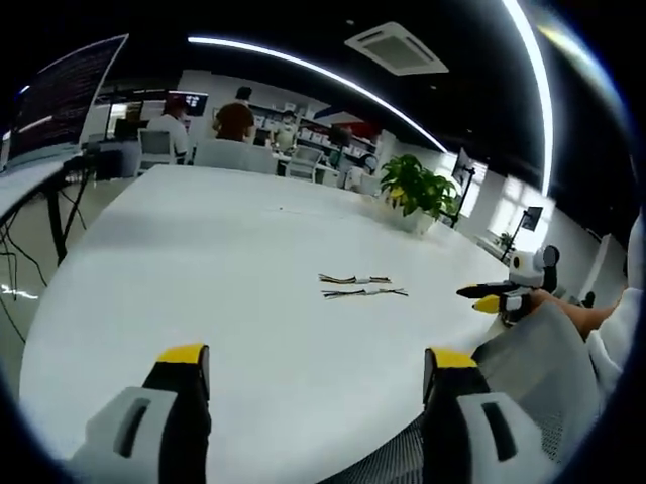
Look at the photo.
Tell me how far into the scene the white round table seen at (232, 262) sits, measured from the camera. Use metres.

0.318 m.

Check: pixel (312, 118) nearer than 8 m to camera?

Yes.

From the camera, how far is pixel (418, 235) in metres?

0.902 m.

Pixel (139, 246): more than 0.1 m from the lens or not?

Yes.

Along the viewing direction, how far away is pixel (204, 337) in metres?

0.186 m.

How far back from the lens is pixel (327, 277) in metres?

0.365 m.

Is pixel (382, 417) nearer the camera than pixel (232, 88), or is it the reverse?

Pixel (382, 417).

